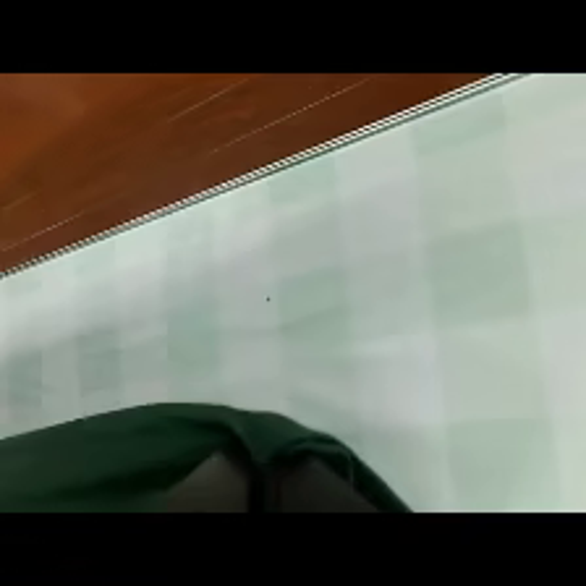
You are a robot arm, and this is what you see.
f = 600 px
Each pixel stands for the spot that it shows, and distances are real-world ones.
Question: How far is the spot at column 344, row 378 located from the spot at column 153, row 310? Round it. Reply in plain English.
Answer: Roughly 5 in in a straight line.

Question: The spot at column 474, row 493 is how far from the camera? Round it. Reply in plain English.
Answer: Depth: 9 in.

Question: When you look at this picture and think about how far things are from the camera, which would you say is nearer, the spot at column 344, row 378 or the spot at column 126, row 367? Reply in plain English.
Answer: Pretty sure it's the spot at column 344, row 378.

